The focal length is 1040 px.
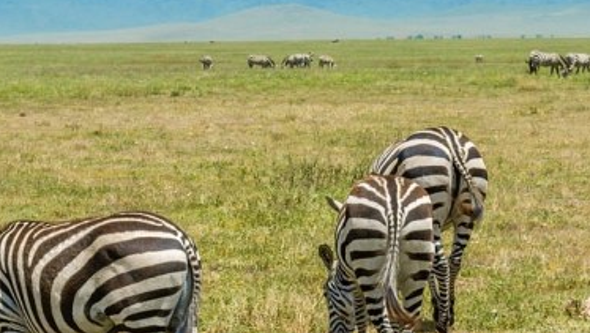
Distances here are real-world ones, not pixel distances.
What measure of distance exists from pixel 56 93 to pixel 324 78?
16533 millimetres

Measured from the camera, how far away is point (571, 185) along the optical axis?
22.0m

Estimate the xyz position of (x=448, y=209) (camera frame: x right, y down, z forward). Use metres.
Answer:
(1.89, 0.53, 12.83)

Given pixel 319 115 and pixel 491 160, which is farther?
pixel 319 115

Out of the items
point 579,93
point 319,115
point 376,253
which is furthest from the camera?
point 579,93

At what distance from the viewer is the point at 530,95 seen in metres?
45.6

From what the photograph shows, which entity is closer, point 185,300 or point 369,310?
point 185,300

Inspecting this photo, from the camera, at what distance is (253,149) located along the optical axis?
27.6 m

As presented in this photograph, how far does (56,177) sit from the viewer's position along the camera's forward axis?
75.2 feet

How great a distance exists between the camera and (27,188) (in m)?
21.4

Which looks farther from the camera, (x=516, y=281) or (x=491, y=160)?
(x=491, y=160)

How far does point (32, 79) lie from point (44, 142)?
1275 inches

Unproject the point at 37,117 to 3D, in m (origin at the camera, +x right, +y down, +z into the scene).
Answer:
(-9.04, -1.70, 36.50)

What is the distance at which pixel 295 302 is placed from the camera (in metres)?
12.8

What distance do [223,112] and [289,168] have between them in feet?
49.5

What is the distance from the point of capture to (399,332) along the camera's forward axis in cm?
1023

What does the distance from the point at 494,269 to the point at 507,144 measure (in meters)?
14.0

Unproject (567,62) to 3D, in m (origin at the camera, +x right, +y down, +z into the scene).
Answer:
(17.20, -6.52, 66.86)

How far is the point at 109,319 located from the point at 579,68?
64.5 metres

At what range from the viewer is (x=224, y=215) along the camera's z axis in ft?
61.7

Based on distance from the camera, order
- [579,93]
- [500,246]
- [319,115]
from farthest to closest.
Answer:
1. [579,93]
2. [319,115]
3. [500,246]

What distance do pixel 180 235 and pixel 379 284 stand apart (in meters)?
2.51

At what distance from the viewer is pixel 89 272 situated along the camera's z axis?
8209 mm
